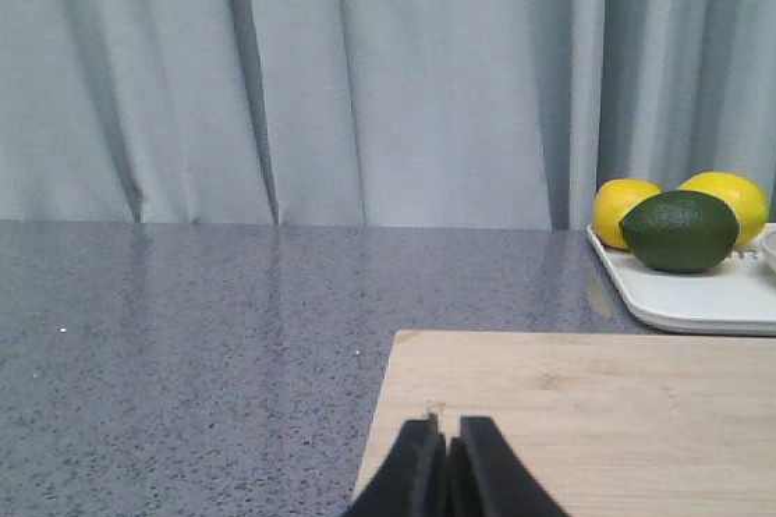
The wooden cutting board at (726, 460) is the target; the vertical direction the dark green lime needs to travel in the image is down.
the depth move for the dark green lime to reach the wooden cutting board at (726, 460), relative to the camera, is closer
